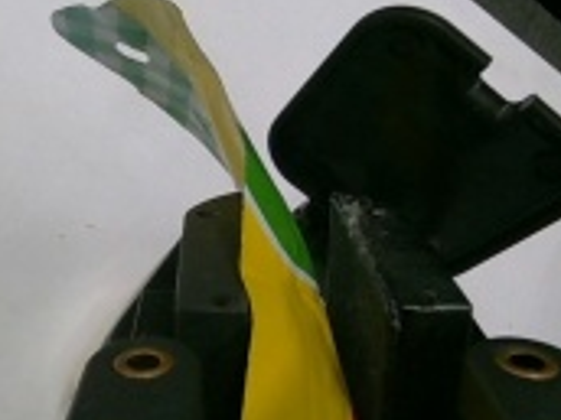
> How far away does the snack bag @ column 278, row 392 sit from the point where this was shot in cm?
8.3
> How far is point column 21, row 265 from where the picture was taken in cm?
26.5
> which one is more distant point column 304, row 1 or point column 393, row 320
point column 304, row 1
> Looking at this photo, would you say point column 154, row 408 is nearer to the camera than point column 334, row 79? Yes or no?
Yes
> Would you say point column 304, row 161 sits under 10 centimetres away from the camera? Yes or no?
No
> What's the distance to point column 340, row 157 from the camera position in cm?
21.0
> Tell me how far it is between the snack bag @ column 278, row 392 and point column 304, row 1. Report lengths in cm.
32.7
